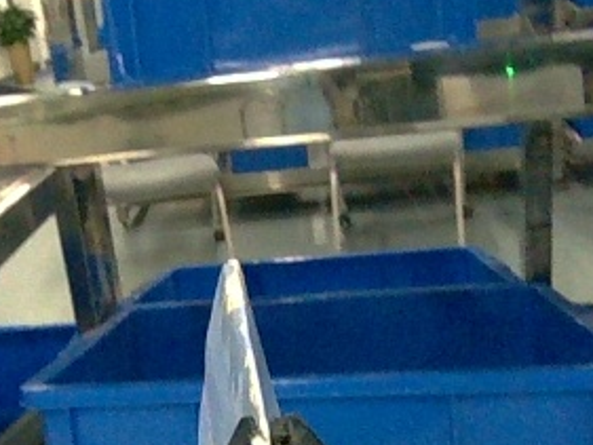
Please tell me the depth of the surface at (570, 429) as seen from the camera.
(a) 0.300 metres (b) 1.317 metres (c) 0.628 metres
(c) 0.628 metres
Give the depth of the surface at (17, 439) relative to the camera.
(a) 0.933 metres (b) 0.263 metres (c) 0.495 metres (d) 1.758 metres
(a) 0.933 metres
What is the depth value of the surface at (121, 372)?
(a) 0.896 metres (b) 2.899 metres (c) 1.612 metres
(a) 0.896 metres
